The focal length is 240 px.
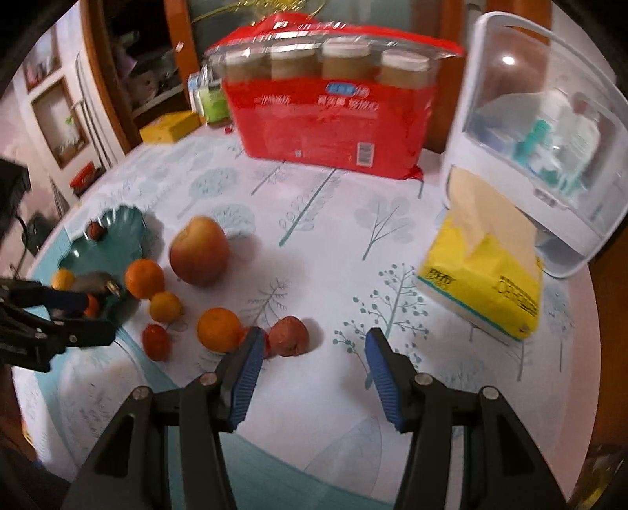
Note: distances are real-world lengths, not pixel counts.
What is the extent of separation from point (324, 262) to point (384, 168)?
0.568ft

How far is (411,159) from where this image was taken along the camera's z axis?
0.292 m

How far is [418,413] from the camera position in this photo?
0.206ft

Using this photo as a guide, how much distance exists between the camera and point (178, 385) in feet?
0.590

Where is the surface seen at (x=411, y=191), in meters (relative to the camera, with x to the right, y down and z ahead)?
(0.136, -0.111, 0.307)

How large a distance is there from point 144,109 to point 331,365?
1576 millimetres

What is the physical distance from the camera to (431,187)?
0.313 m

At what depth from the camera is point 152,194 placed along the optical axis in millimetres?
343

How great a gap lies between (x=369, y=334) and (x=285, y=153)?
0.314 m

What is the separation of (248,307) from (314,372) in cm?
8.7

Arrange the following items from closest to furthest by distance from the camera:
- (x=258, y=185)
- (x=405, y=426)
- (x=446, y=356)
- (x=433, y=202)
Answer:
(x=405, y=426) < (x=446, y=356) < (x=433, y=202) < (x=258, y=185)

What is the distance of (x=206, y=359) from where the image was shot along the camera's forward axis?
194mm

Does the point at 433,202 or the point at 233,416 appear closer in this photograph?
the point at 233,416

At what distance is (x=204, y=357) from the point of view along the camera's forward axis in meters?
0.196

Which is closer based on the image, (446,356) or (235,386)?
(235,386)

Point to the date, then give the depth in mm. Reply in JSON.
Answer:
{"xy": [289, 336], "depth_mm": 178}

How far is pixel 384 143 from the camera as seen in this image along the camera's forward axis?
0.891 feet

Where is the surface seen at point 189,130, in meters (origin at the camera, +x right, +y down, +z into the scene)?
(-0.322, -0.359, 0.475)
